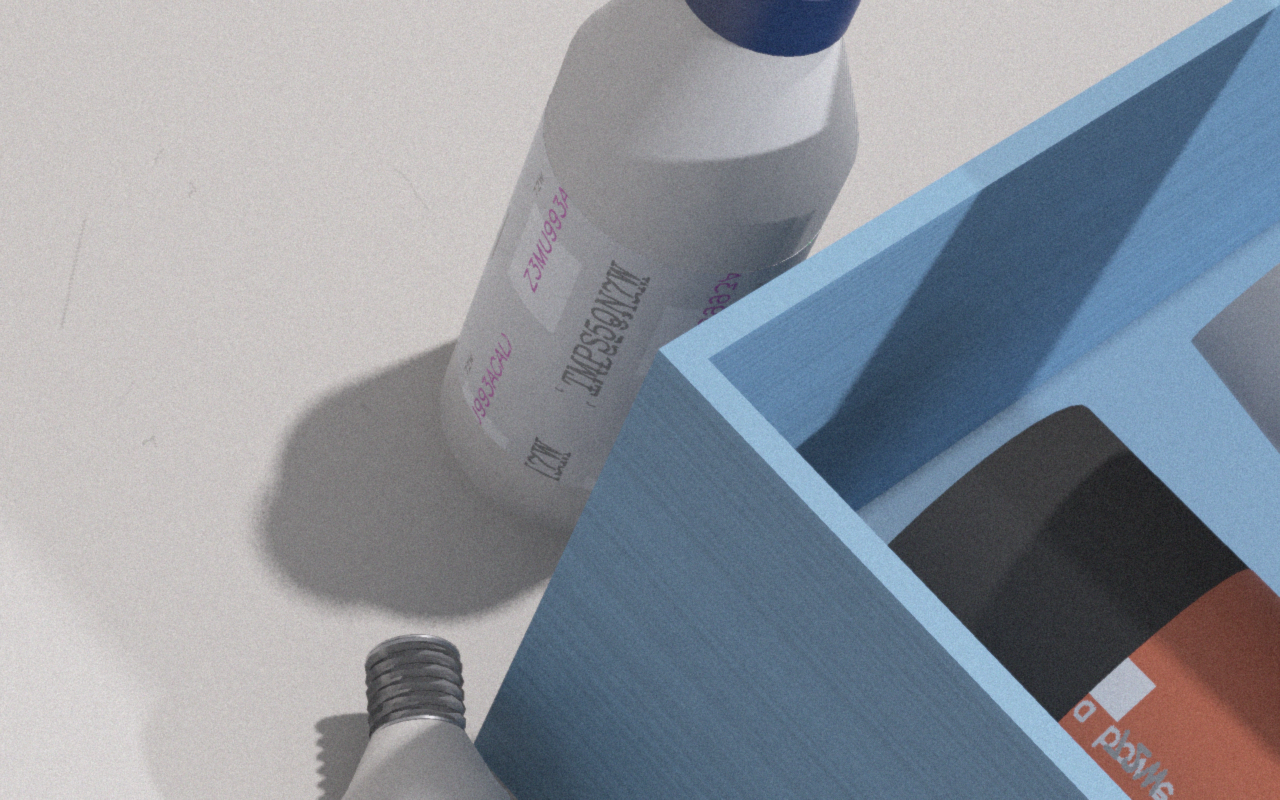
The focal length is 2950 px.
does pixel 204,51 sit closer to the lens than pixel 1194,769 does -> no
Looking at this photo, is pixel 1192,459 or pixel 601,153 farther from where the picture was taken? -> pixel 1192,459
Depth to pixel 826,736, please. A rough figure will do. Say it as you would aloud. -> seventeen inches
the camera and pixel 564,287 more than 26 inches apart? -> no
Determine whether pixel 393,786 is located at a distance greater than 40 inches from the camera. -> no
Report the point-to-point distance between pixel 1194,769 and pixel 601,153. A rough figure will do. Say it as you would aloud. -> five inches
